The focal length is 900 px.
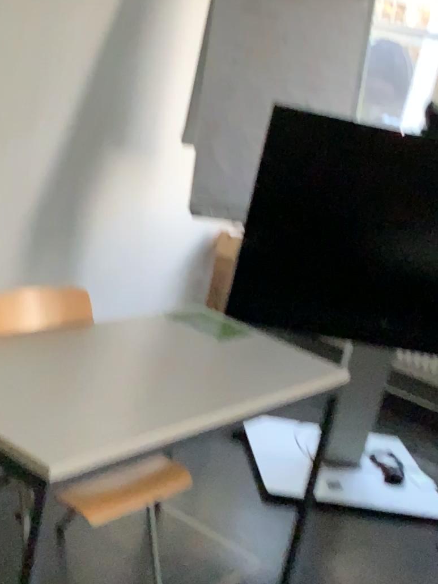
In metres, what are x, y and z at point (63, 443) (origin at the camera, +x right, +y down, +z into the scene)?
(-0.31, 0.30, 1.78)

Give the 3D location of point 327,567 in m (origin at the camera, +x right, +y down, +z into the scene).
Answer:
(0.35, 0.90, 2.95)

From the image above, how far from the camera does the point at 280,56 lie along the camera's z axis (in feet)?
12.3

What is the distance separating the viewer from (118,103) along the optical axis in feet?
12.4

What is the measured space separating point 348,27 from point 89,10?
3.61 ft

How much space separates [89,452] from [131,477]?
0.73 metres

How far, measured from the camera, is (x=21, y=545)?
208cm

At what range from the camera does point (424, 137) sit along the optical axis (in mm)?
3464

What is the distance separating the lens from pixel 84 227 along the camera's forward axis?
151 inches

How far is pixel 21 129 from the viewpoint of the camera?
3.35 metres

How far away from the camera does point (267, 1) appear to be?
3.68 meters

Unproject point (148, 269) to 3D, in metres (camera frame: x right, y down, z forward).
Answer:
(-0.33, -0.11, 4.26)

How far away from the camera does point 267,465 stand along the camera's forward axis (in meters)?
3.49

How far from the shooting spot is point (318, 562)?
2970 mm
